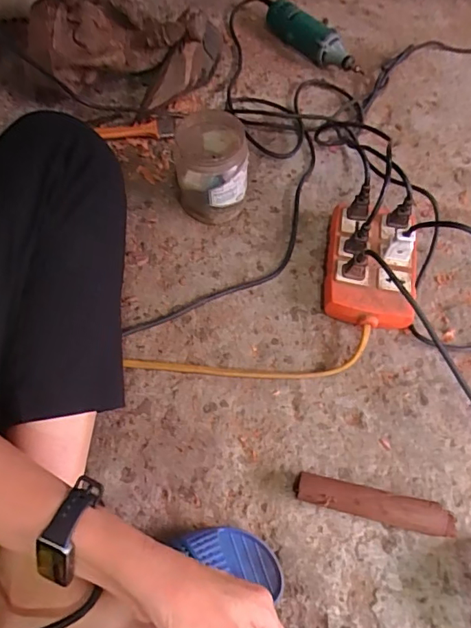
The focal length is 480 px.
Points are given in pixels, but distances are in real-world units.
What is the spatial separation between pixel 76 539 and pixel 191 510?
19.8 centimetres

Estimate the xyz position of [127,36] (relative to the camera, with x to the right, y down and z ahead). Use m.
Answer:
(-0.160, -0.411, 0.717)

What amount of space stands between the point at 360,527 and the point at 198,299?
0.31m

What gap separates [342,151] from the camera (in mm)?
735

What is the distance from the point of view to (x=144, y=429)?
1.737ft

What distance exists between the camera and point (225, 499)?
0.50m

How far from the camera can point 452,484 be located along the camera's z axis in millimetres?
510

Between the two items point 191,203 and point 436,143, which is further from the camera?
point 436,143

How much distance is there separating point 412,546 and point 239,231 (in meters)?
0.42

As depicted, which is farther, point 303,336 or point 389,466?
point 303,336

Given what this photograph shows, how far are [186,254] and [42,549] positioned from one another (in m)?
0.40

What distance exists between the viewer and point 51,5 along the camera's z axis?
67.3cm

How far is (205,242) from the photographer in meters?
0.65

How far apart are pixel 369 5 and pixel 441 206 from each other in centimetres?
52.4

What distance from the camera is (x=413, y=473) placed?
1.685ft

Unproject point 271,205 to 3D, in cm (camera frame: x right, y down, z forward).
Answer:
(5.0, -15.2, 67.9)

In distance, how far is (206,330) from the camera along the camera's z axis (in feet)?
1.94

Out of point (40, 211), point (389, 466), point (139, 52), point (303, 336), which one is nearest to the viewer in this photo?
point (40, 211)

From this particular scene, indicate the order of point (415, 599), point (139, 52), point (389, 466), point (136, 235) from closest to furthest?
1. point (415, 599)
2. point (389, 466)
3. point (136, 235)
4. point (139, 52)

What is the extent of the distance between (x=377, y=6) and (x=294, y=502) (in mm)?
965

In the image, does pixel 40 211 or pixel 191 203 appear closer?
pixel 40 211

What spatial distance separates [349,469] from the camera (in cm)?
51.3

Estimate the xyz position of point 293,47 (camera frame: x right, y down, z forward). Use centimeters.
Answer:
(9.9, -45.5, 82.6)
